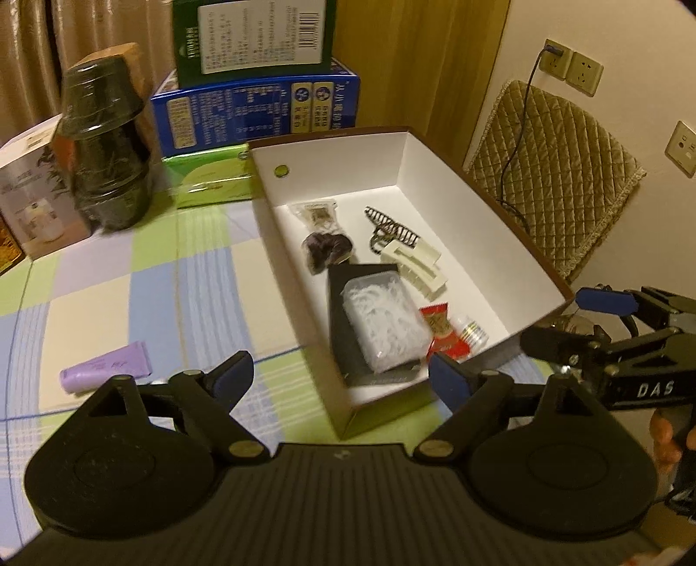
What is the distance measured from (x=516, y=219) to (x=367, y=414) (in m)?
0.73

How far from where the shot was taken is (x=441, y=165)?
40.7cm

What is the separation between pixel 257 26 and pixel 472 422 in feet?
1.39

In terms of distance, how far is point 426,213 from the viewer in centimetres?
47.1

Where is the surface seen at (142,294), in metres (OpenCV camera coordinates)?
(-0.251, 0.019, 0.353)

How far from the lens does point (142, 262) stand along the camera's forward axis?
1.258 feet

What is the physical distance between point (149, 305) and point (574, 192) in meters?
0.82

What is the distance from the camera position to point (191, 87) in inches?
12.80

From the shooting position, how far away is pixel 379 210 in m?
0.49

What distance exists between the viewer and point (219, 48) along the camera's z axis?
0.982 ft

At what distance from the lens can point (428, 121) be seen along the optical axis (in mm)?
764

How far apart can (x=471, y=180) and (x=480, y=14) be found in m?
0.59

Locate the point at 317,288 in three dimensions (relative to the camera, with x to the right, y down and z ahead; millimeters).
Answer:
(-29, 12, 383)

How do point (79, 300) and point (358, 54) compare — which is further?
point (358, 54)

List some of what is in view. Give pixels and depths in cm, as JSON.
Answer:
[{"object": "bench", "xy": [108, 301], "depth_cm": 33.9}, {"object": "black carton", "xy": [343, 348], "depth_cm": 28.9}, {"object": "storage box", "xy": [474, 183], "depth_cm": 37.0}, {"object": "dark wrapped container", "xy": [106, 147], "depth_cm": 31.9}]

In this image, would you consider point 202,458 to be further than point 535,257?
No

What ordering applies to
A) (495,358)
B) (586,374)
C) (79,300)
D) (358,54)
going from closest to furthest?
(586,374) < (495,358) < (79,300) < (358,54)

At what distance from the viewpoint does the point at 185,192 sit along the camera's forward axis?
1.402 feet
